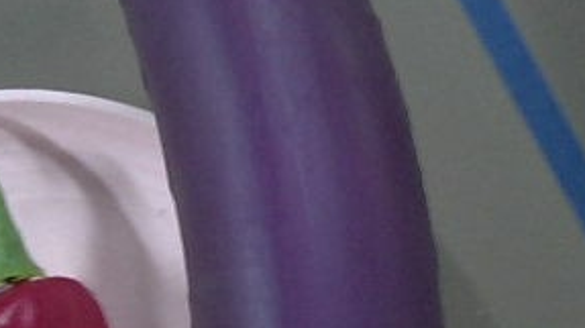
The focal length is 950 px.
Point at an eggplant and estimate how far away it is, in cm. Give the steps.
Location: (249, 15)
Edge pixels: (187, 255), (428, 217)
Size in the image = √((428 − 187)² + (255 − 217)²) = 244 px
Real size ≈ 2.6 cm
Distance from the camera = focal length × real size / size in the image = 950 × 2.6 / 244 = 10.1 cm
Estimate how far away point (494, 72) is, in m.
0.258
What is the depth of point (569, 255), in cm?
25.7
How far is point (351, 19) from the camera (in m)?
0.099
